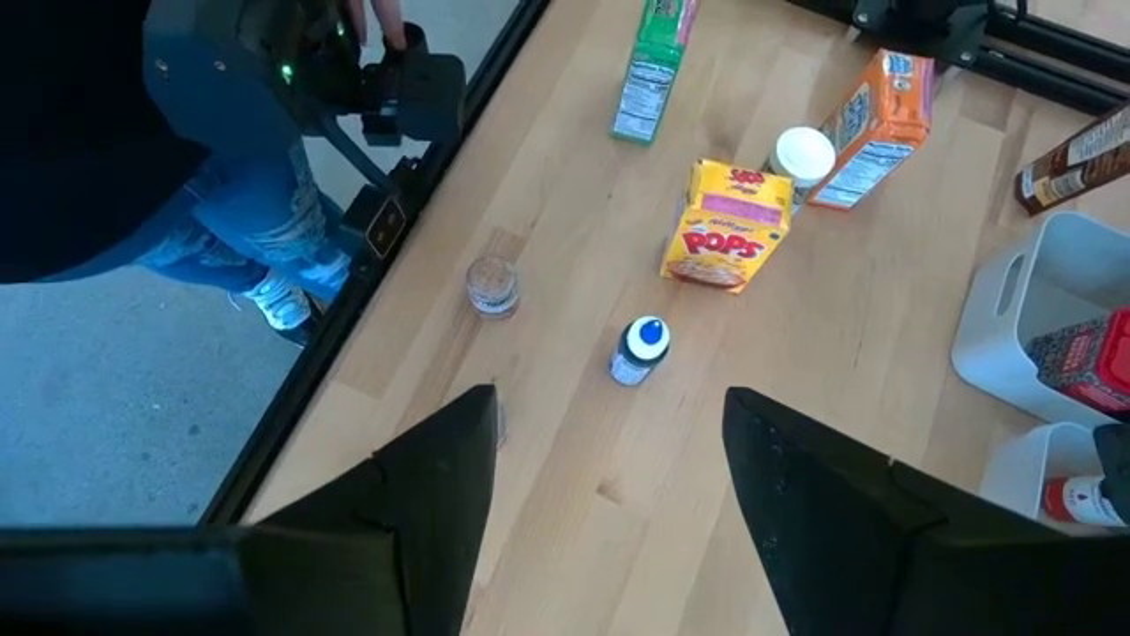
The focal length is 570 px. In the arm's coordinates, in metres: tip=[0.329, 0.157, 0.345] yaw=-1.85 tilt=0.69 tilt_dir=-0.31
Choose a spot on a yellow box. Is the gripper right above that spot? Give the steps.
Yellow box: pixel (728, 225)
Going straight down, the gripper lands at: (567, 488)
Gap right in the picture ≈ 0.112 m
Gap up in the picture ≈ 0.173 m
Picture right, in the arm's axes = (cos(yaw), sin(yaw)) = (cos(-1.85), sin(-1.85)) = (-0.276, -0.961)
Picture up, in the arm's axes = (-sin(yaw), cos(yaw)) = (0.961, -0.276)
Move = gap right × picture right + gap up × picture up = 0.112 × (-0.276, -0.961) + 0.173 × (0.961, -0.276) = (0.135, -0.155) m
Target = tip + move = (0.329, 0.157) + (0.135, -0.155) = (0.464, 0.002) m
Distance to move = √(0.135² + (-0.155)²) = 0.206 m
Lined up (within 0.02 m)? 0.206 ≥ 0.02, so no
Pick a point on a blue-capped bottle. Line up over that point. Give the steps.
Blue-capped bottle: pixel (640, 347)
Going straight down, the gripper lands at: (567, 488)
Gap right in the picture ≈ 0.047 m
Gap up in the picture ≈ 0.087 m
Picture right, in the arm's axes = (cos(yaw), sin(yaw)) = (cos(-1.85), sin(-1.85)) = (-0.276, -0.961)
Picture up, in the arm's axes = (-sin(yaw), cos(yaw)) = (0.961, -0.276)
Move = gap right × picture right + gap up × picture up = 0.047 × (-0.276, -0.961) + 0.087 × (0.961, -0.276) = (0.071, -0.069) m
Target = tip + move = (0.329, 0.157) + (0.071, -0.069) = (0.400, 0.088) m
Distance to move = √(0.071² + (-0.069)²) = 0.099 m
Lined up before the move (within 0.02 m)? 0.099 ≥ 0.02, so no
